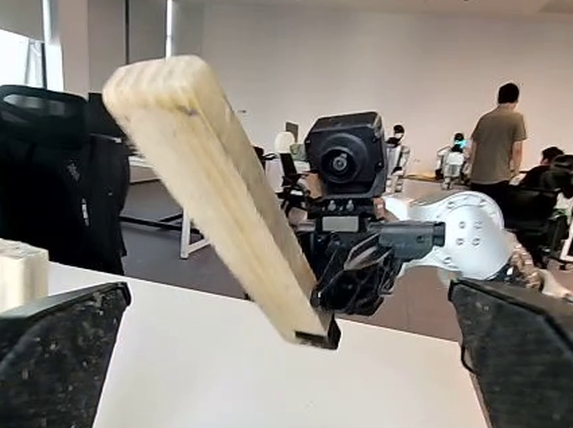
range to the point at (51, 407):
6.2 centimeters
extra camera distance the point at (363, 255) compared to the point at (534, 302):
16.7 centimeters
the point at (514, 319) ↔ the point at (533, 411) distance:
1.6 centimeters
closer to camera (the point at (242, 182) vs the point at (491, 409)):
the point at (491, 409)
